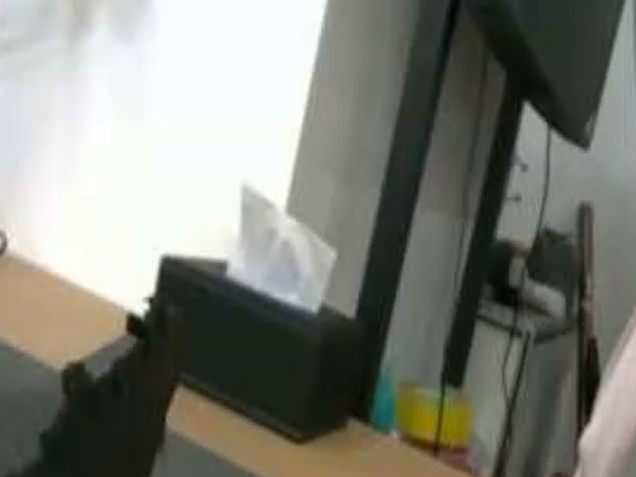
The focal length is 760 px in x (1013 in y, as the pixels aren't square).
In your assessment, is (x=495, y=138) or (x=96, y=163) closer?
(x=96, y=163)

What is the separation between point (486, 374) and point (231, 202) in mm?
1096

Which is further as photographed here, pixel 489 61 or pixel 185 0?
pixel 489 61

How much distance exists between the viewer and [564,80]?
1247 millimetres

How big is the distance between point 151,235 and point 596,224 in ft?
7.114

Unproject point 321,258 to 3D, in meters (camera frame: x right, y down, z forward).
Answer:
(0.007, 0.018, 0.825)

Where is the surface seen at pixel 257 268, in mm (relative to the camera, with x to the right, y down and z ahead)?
(-63, 27, 866)

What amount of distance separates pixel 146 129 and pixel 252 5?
197 mm

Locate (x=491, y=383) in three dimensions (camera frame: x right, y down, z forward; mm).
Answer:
(454, 286, 1948)

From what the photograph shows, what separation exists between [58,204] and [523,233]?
79.14 inches

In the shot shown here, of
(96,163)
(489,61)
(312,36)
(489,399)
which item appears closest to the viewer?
(312,36)

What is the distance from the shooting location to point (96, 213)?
1.122 m

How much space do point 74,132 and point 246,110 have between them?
27.5cm

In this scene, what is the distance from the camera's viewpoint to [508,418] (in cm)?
197.1

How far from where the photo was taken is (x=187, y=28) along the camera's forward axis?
1068 mm

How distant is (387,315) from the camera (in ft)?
3.438

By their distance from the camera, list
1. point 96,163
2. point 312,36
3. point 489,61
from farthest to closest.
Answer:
1. point 489,61
2. point 96,163
3. point 312,36

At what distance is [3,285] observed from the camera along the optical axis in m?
0.999

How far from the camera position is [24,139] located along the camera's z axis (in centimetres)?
118.6

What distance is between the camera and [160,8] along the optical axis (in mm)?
1089

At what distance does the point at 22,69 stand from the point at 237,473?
0.706 meters

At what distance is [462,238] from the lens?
148.9 cm

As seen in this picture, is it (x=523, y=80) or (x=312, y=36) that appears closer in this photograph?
(x=312, y=36)
